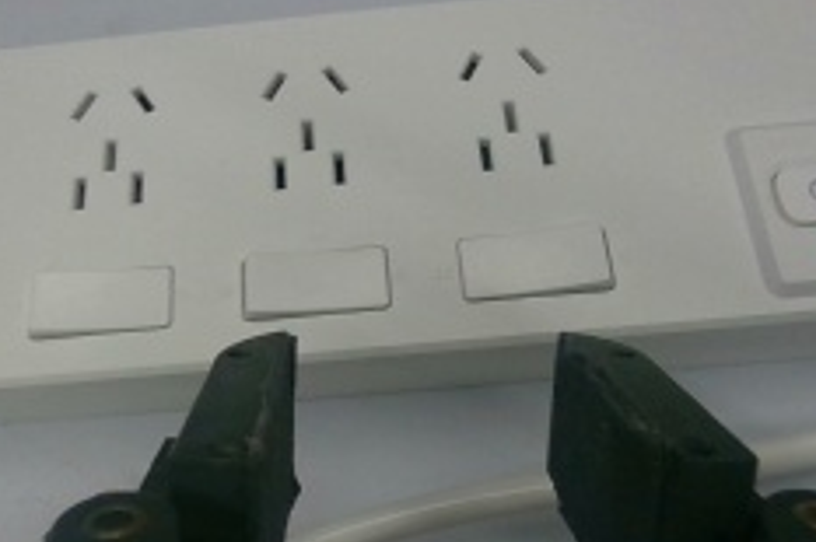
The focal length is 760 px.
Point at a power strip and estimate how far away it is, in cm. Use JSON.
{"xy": [432, 183], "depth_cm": 15.8}
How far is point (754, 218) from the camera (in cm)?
14.9
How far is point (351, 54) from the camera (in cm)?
17.2
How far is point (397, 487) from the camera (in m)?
0.162
